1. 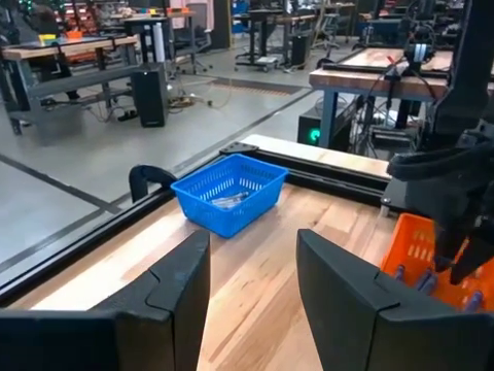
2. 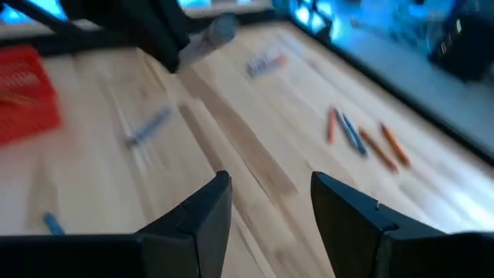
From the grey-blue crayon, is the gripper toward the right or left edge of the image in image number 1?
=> left
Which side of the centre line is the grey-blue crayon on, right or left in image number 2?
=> left
